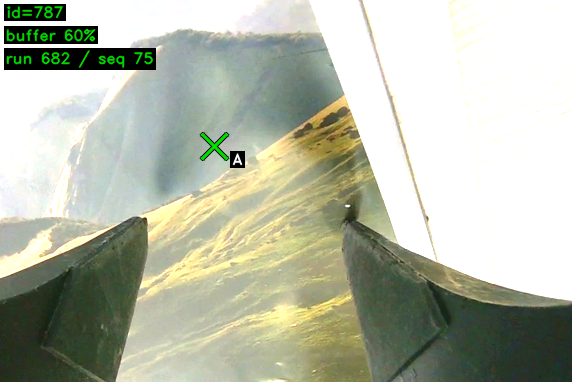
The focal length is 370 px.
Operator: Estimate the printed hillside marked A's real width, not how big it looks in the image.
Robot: approximately 5.7 cm
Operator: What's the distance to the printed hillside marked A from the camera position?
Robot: approximately 13.7 cm
